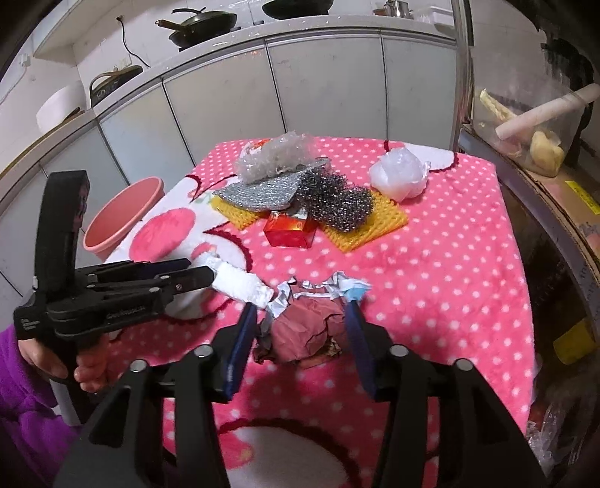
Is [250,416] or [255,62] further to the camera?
[255,62]

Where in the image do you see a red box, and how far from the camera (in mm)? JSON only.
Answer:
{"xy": [289, 229], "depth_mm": 207}

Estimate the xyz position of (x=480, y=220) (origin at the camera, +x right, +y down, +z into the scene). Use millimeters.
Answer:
(201, -32, 199)

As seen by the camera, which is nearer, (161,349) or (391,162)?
(161,349)

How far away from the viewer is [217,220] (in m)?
0.275

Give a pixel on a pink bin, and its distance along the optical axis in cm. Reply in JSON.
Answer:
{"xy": [120, 218], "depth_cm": 43.9}

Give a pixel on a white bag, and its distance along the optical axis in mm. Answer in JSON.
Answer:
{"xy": [399, 174], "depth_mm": 213}

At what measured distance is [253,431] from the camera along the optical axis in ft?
0.379

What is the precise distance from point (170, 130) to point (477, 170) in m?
0.960

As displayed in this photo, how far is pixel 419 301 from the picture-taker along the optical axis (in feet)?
0.529

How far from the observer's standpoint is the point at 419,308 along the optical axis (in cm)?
15.8

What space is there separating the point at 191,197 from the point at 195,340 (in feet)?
0.779

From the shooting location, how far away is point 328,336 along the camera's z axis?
13.0cm

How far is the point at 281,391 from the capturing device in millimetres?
134

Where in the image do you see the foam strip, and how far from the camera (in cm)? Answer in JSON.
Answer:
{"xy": [244, 285], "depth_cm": 18.3}

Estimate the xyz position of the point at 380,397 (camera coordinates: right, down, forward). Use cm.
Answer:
(2.7, 5.0, 6.3)

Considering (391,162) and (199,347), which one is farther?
(391,162)

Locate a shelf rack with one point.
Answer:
(545,193)

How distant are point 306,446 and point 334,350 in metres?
0.070

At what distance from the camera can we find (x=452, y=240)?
0.636 feet

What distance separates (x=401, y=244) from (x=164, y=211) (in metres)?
0.333

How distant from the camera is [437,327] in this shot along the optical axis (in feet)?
0.470
